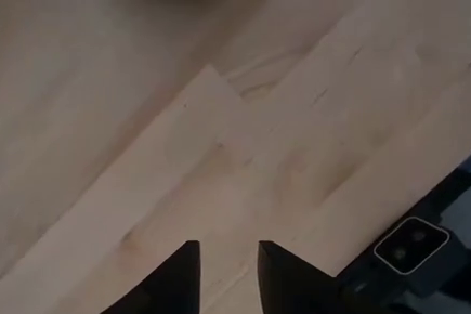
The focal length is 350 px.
Measured only along the gripper's pointing direction, how far away from the fingertips is the small bracket seen at (415, 248)?
Roughly 12.8 cm ahead of the tips.
lateral offset of the small bracket seen at (415, 248) from the gripper fingers?
Something like 14.5 cm right.
